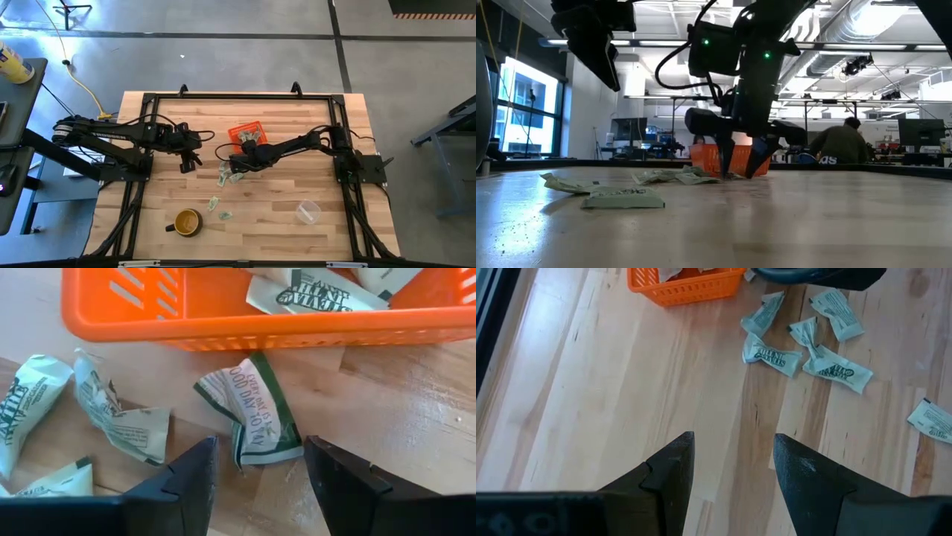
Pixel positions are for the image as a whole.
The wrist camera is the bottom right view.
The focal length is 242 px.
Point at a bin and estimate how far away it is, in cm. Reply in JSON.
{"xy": [685, 284], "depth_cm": 22.2}
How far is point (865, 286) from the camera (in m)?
0.18
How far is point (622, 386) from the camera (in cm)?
27.2
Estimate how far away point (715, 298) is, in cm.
27.1
